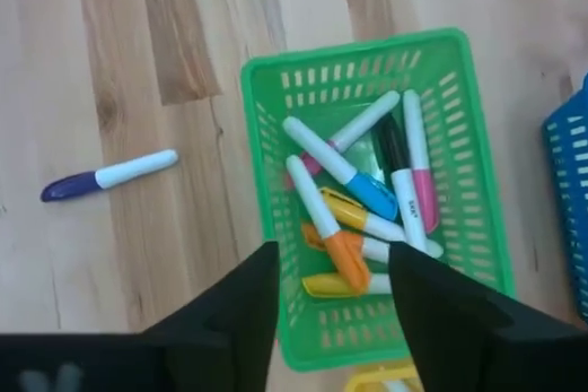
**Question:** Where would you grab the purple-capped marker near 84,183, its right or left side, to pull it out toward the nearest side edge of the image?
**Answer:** left

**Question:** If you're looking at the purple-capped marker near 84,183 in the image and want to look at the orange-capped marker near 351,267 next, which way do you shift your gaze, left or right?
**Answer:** right

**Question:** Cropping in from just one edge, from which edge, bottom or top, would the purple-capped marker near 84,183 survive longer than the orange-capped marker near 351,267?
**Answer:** bottom

